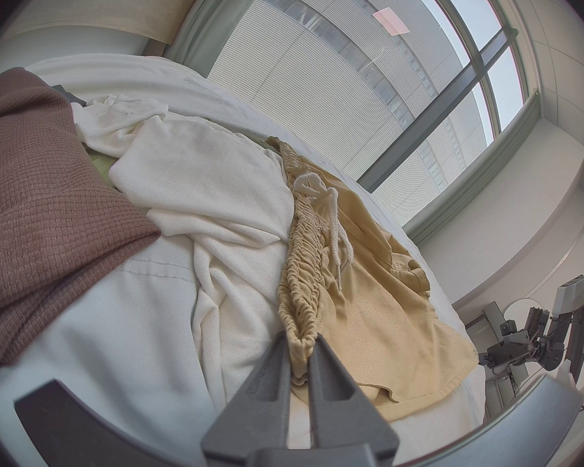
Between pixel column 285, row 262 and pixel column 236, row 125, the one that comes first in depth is pixel column 285, row 262.
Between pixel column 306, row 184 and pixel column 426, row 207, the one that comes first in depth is pixel column 306, row 184.
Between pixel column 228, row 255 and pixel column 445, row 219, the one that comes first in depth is pixel column 228, row 255.
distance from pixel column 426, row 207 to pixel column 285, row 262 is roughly 2005 millimetres
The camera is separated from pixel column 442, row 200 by 1417 millimetres.
